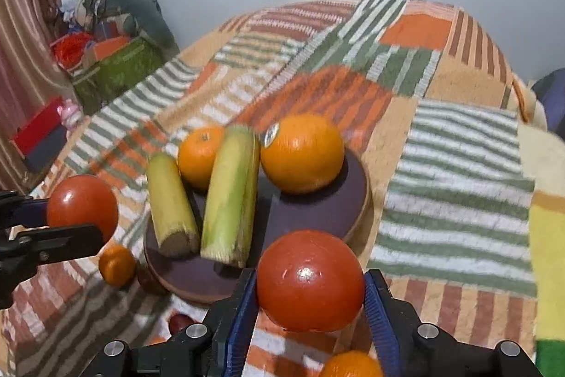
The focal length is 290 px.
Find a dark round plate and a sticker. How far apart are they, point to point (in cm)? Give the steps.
Dark round plate: pixel (334, 209), depth ≈ 21.0 cm
Sticker: pixel (270, 134), depth ≈ 21.2 cm
Gap across the image ≈ 7.5 cm
Depth gap = 21.2 - 21.0 = 0.2 cm
Distance = √(gap across the image² + depth gap²) = √(7.5² + 0.2²) = 7.5 cm
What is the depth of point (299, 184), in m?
0.211
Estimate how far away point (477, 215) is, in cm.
19.7
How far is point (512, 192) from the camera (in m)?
0.189
